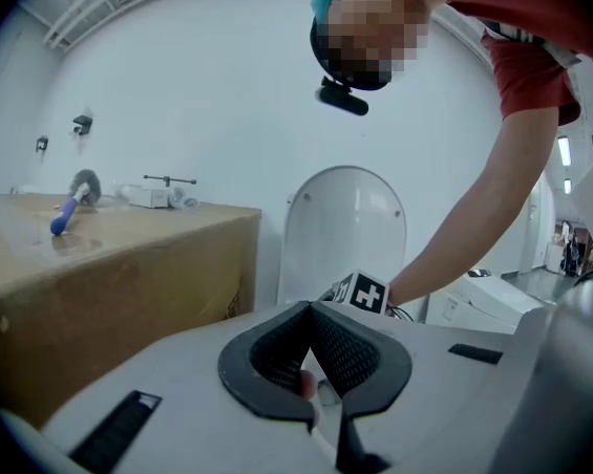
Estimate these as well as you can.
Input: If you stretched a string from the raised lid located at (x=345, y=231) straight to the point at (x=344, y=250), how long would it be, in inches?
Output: Roughly 2.0 inches
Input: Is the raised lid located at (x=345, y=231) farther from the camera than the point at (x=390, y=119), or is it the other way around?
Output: The point at (x=390, y=119)
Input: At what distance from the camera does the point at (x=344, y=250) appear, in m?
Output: Roughly 0.413 meters
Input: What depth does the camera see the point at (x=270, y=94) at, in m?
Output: Roughly 0.519 meters
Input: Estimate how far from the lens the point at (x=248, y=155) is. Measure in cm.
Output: Roughly 56.7 centimeters
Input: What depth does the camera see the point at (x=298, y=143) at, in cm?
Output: Roughly 57.0 centimeters
